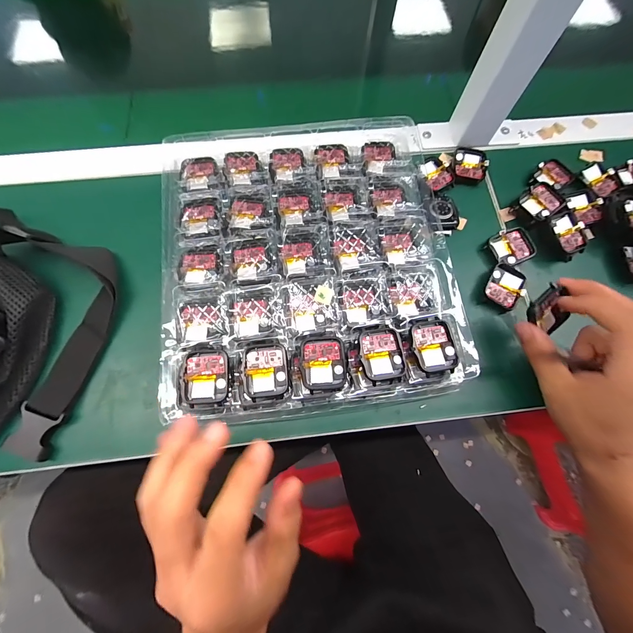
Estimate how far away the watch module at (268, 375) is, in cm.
25.2
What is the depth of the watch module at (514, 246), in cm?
31.7
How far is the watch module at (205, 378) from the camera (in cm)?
25.0
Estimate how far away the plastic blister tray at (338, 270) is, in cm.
29.9
